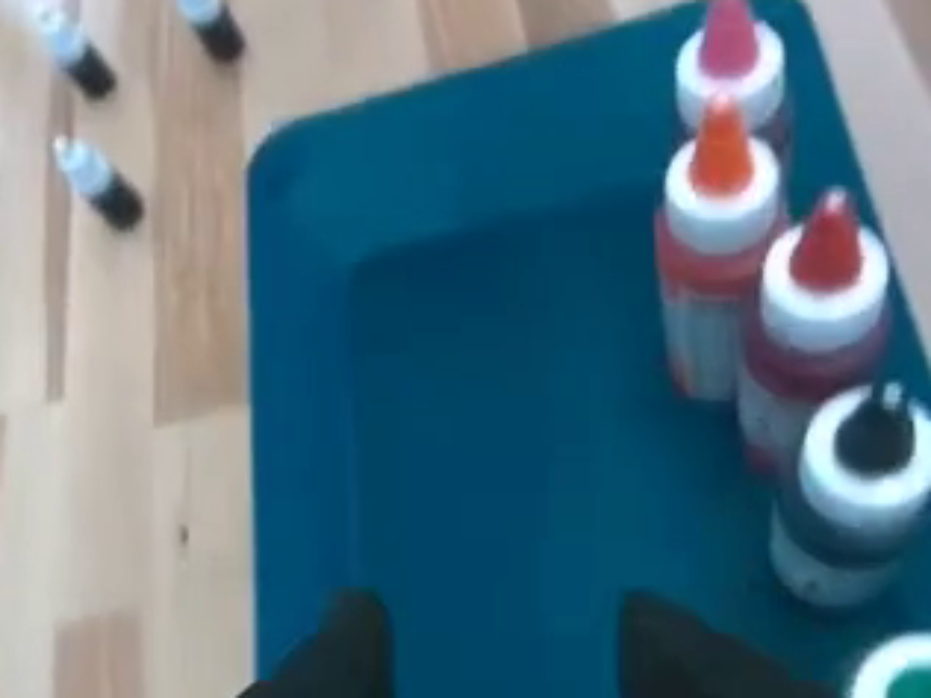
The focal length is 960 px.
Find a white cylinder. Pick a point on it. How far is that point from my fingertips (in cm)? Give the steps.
Where the fingertips would meet: at (509, 623), depth ≈ 10.9 cm
White cylinder: at (814, 322), depth ≈ 21.8 cm
Forward = object depth - fingertip depth = 21.8 - 10.9 = 10.9 cm
Right of the fingertips ≈ 8.0 cm
Down from the fingertips ≈ -5.0 cm
Total distance = √(forward² + right² + down²) = √(10.9² + 8.0² + (-5.0)²) = 14.4 cm
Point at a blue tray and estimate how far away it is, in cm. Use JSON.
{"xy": [493, 472], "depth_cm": 33.5}
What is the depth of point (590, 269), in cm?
35.2
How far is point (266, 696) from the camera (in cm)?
7.8
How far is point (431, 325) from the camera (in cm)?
36.4
